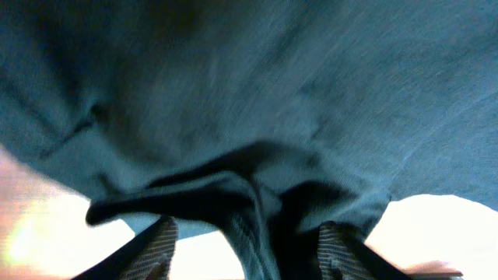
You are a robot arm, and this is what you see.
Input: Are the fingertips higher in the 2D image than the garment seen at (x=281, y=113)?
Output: Nope.
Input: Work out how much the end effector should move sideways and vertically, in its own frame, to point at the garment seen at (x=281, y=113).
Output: 0.014 m right, 0.037 m up.
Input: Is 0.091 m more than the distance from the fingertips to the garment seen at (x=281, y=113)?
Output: Yep.
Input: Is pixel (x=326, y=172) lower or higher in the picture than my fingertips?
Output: Higher.
